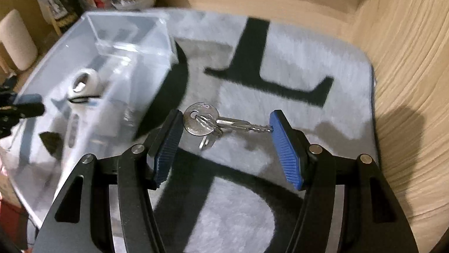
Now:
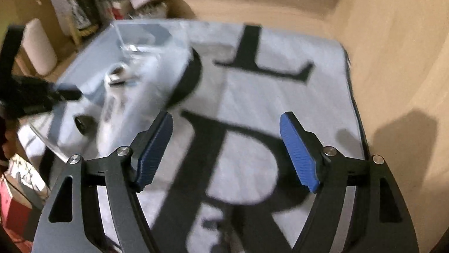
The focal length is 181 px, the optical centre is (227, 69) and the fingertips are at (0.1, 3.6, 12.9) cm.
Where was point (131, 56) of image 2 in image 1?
[106, 55]
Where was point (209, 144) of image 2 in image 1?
[190, 192]
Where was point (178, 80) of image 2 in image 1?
[157, 92]
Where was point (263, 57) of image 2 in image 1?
[269, 65]
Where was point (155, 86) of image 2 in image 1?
[128, 100]
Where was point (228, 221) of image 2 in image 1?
out of view
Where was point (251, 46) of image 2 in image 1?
[254, 48]
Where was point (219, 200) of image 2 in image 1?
out of view
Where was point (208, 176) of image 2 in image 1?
[187, 231]
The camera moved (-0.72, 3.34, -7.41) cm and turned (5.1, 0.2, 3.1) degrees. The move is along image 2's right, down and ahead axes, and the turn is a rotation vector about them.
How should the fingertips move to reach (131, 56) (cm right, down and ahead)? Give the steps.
In image 1: (106, 55)
Lens distortion: too large to triangulate
Depth: about 31.4 cm
Right of the camera: about -18.4 cm
Down from the camera: about -2.5 cm
Offset = (right, down, depth) - fingertips = (-18.4, -2.5, 31.4) - (0.1, 3.6, 12.9) = (-18.5, -6.1, 18.5) cm
Would closing now pinch that exact spot? no
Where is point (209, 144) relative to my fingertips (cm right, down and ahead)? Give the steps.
In image 1: (190, 192)
Lens distortion: too large to triangulate
Depth: about 19.6 cm
Right of the camera: about -2.0 cm
Down from the camera: about 8.7 cm
Offset = (right, down, depth) - fingertips = (-2.0, 8.7, 19.6) - (0.1, 3.6, 12.9) = (-2.1, 5.1, 6.7) cm
Would closing now pinch that exact spot? no
